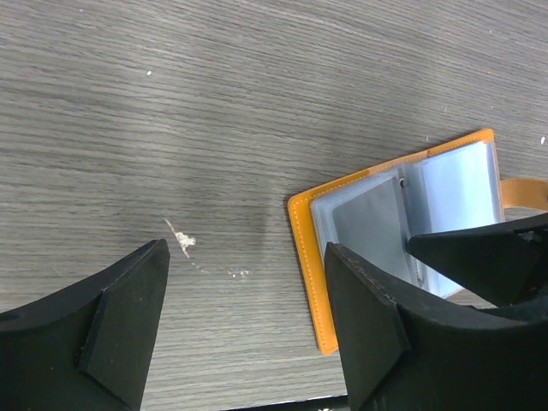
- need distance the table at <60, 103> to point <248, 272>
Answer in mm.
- 125mm.
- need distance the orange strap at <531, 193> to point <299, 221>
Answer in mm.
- 174mm.
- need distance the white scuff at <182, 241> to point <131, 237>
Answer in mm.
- 25mm.
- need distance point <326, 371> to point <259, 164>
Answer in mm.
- 140mm.
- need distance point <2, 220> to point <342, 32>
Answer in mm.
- 195mm.
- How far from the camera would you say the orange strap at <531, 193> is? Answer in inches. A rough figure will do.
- 10in.
